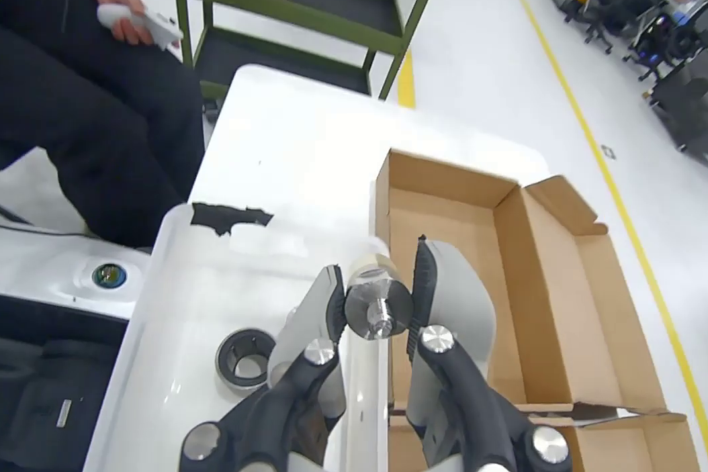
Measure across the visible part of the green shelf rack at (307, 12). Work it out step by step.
Actual size ≈ 67.5 cm
Endpoints: (177, 12), (422, 12)
Size in pixels = 422 - 177 = 245 px
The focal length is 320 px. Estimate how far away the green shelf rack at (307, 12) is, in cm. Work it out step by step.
Distance from the camera = focal length × actual size / size in pixels = 320 × 67.5 / 245 = 88.2 cm
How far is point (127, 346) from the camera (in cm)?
21.8
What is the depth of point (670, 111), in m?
2.61
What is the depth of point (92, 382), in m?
0.53
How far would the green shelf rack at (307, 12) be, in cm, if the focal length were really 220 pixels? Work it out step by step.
Distance from the camera = focal length × actual size / size in pixels = 220 × 67.5 / 245 = 60.6 cm
